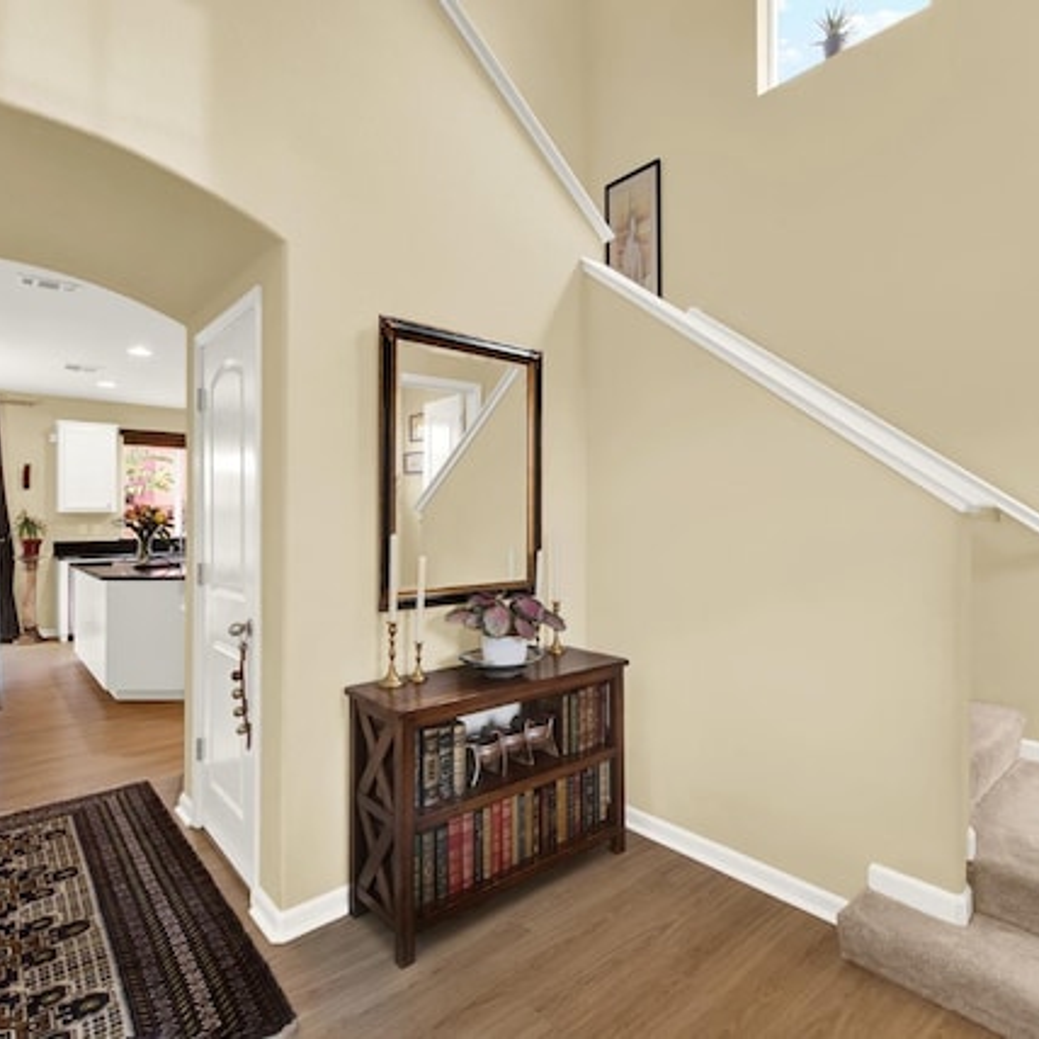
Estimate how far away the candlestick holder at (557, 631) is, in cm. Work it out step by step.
Opposite edges: (556, 600), (556, 656)
Physical span ≈ 22.9 cm
Span in pixels = 656 - 600 = 56 px
Focal length ≈ 670 px
Depth = focal length × physical span / span in pixels = 670 × 22.9 / 56 = 274.0 cm
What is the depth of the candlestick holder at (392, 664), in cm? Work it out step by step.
Opposite edges: (392, 620), (391, 688)
Physical span ≈ 22.5 cm
Span in pixels = √((392 - 391)² + (688 - 620)²) = 68 px
Depth = focal length × physical span / span in pixels = 670 × 22.5 / 68 = 221.7 cm
